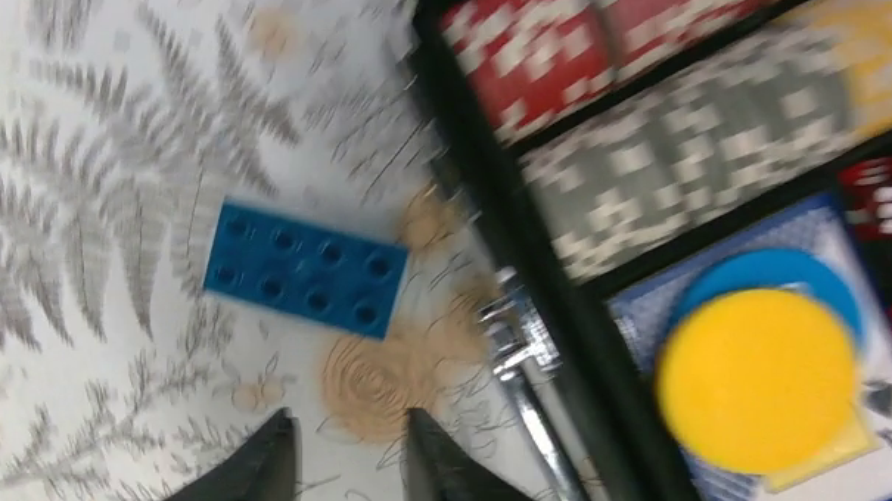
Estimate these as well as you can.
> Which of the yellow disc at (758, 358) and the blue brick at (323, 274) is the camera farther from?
the blue brick
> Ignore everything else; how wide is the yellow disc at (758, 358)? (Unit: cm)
5.1 centimetres
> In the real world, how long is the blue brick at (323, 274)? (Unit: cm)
6.3 centimetres
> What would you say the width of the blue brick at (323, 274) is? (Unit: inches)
1.2 inches
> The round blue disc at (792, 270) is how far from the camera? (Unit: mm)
169 millimetres
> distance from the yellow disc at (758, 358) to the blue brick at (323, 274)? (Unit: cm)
12.7 centimetres
